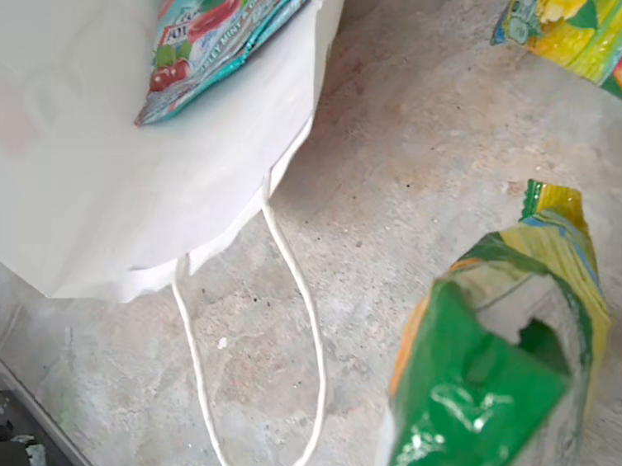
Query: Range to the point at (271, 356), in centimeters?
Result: Approximately 32.5 centimeters.
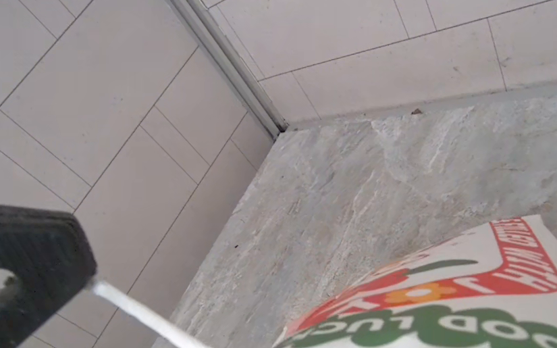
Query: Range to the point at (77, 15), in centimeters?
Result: Approximately 67.4 centimeters.
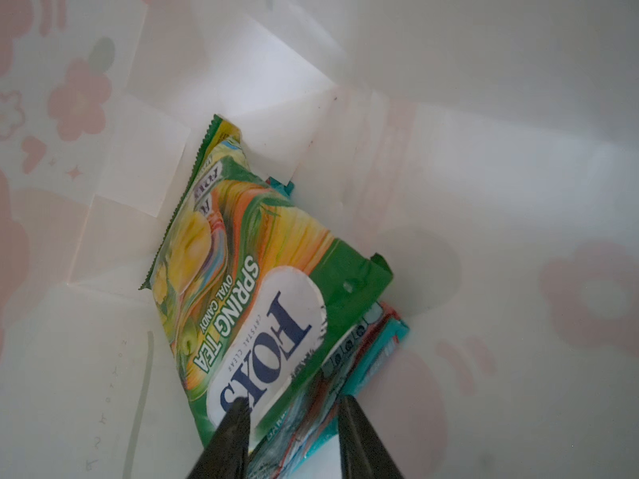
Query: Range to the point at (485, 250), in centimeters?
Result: Approximately 12.6 centimeters.
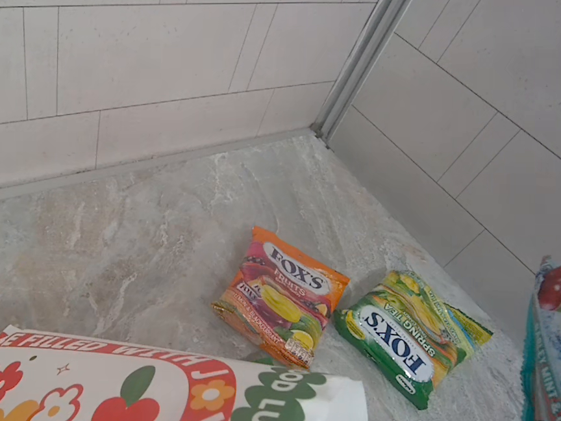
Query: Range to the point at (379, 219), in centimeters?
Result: Approximately 76.0 centimeters.
